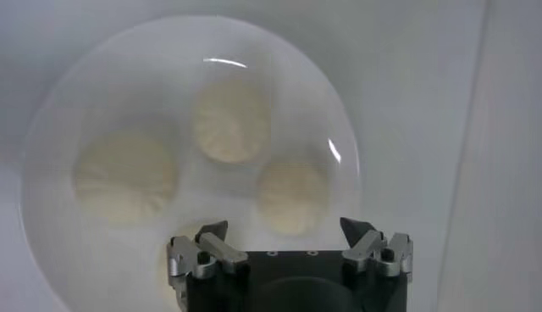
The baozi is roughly 0.08 m across.
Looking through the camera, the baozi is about 0.31 m away.
